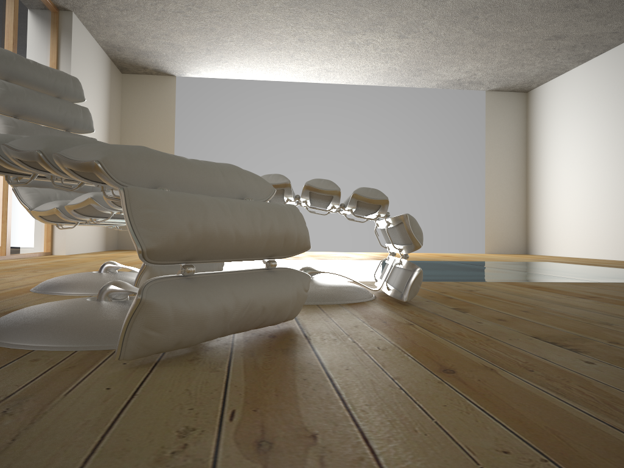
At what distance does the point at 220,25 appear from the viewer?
5754 mm

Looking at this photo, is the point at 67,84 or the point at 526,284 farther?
the point at 526,284

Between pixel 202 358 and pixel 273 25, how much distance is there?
529 cm

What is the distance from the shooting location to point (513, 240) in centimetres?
810

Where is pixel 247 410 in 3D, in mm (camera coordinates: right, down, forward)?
(-81, 244, 684)

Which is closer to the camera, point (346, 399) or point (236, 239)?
point (346, 399)

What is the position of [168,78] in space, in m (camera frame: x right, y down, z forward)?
(-2.02, -1.95, 7.59)

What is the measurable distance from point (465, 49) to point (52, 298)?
225 inches

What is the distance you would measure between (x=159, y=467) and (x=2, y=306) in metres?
1.35

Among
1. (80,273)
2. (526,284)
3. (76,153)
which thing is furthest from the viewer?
(526,284)

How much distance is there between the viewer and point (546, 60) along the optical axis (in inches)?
264

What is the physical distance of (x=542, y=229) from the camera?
7.69 meters

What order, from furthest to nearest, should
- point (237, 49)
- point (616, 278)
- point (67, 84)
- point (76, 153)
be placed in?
point (237, 49), point (616, 278), point (67, 84), point (76, 153)

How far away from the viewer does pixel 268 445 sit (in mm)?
571

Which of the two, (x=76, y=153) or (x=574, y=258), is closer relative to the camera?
(x=76, y=153)

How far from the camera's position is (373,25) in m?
5.68

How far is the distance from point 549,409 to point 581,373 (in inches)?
9.5

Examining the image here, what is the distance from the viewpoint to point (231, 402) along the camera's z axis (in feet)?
2.35

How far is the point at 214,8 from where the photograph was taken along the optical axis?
5.31m

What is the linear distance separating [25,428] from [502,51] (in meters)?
6.73

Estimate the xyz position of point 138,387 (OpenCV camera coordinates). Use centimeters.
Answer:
(-25, 24, 78)

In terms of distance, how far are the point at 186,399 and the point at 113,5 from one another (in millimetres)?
5401

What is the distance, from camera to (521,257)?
21.8 feet
